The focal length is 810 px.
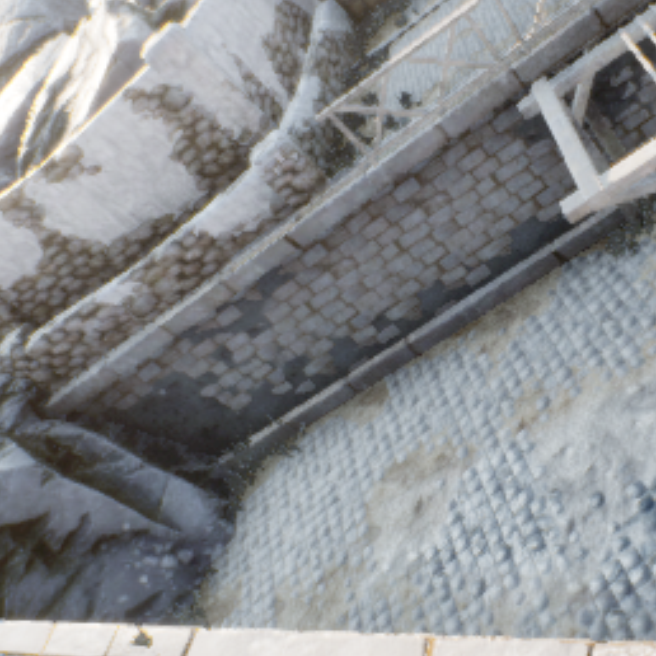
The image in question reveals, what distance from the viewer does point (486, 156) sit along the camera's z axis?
12.7m

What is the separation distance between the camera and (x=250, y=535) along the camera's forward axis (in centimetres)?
1515

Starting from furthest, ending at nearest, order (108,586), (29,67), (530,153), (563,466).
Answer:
(29,67)
(108,586)
(530,153)
(563,466)

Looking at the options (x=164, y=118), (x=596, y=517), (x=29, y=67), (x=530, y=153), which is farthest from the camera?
(x=29, y=67)

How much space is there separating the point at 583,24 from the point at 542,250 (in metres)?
3.82

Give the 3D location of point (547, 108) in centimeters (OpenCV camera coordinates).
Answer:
(305, -304, 1071)

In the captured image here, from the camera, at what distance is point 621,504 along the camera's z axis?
9928 mm

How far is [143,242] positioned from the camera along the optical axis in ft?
50.3

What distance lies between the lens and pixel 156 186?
1459 centimetres

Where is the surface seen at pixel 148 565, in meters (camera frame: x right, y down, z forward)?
(-2.97, 4.09, 15.17)

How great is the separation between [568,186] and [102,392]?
936cm

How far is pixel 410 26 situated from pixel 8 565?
11.9m

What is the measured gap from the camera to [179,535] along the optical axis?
1546cm

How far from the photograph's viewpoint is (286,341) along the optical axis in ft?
49.5

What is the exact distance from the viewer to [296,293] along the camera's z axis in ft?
47.6

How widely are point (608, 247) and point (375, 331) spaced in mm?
4428

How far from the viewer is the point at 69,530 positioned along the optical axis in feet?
49.2

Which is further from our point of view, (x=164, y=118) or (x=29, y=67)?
(x=29, y=67)

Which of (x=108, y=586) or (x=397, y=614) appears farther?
(x=108, y=586)

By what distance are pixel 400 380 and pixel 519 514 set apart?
4275 mm

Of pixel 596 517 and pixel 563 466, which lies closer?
pixel 596 517

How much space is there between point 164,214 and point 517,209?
6.23 meters

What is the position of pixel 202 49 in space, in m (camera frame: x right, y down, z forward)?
(-1.93, -4.51, 13.39)
